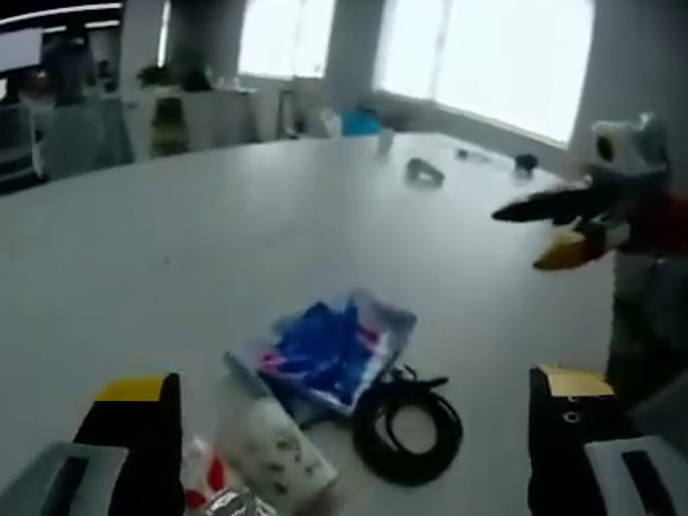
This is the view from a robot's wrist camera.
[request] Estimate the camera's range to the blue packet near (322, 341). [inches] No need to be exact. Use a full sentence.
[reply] The estimated depth of the blue packet near (322, 341) from the camera is 14 in.
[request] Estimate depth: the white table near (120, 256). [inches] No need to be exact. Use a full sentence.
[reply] The estimated depth of the white table near (120, 256) from the camera is 18 in.
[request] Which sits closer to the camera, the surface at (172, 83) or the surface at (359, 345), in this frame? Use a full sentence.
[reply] When the surface at (172, 83) and the surface at (359, 345) are compared by distance to the camera, the closer is the surface at (359, 345).
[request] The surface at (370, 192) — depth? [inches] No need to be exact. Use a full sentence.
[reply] The estimated depth of the surface at (370, 192) from the camera is 34 in.
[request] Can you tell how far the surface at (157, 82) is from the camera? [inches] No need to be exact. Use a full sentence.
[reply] The camera is separated from the surface at (157, 82) by 107 in.
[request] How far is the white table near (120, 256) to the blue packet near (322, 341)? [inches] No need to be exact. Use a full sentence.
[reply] Between the white table near (120, 256) and the blue packet near (322, 341), the distance is 14 in.
